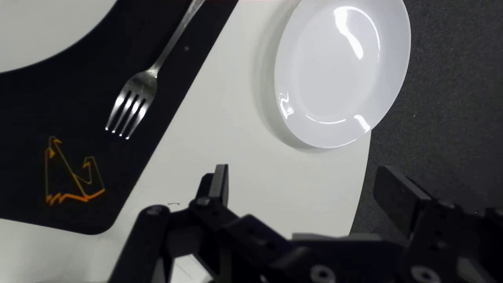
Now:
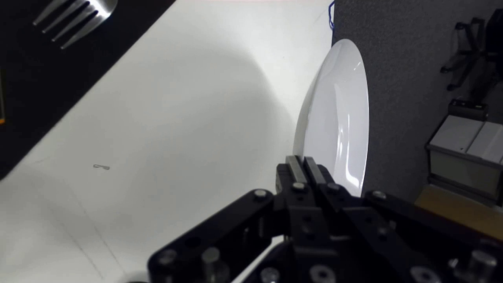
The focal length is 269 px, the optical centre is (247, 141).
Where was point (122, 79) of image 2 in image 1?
[172, 142]
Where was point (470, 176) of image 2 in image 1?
out of view
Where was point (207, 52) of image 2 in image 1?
[235, 99]
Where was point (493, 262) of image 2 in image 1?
on the gripper
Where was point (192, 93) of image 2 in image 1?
[229, 135]
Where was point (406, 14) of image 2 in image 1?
out of view
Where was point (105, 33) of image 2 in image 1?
[152, 116]
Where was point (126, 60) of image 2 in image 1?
[172, 128]
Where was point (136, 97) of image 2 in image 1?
[185, 152]
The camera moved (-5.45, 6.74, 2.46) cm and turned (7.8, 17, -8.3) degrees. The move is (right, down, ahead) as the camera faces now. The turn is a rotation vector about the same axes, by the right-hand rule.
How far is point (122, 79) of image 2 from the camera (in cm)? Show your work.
Match in image 1: (172, 142)
Lens distortion: small
With the camera's turn undone = (172, 142) rotated by (-7.8, -17, 8.3) degrees = (72, 163)
Shift in y = 163 - 79 = 84 px
Pixels from centre = 163 - 141 = 22 px
Depth = (focal length * move down - pixels from centre * move ahead) / shift = (269 * 6.74 - 22 * 2.46) / 84 = (1813.06 - 54.12) / 84 = 1758.94 / 84 = 20.9 cm
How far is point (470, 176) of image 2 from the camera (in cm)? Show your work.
Match in image 1: out of view, so can't triangulate
Depth: about 279.1 cm
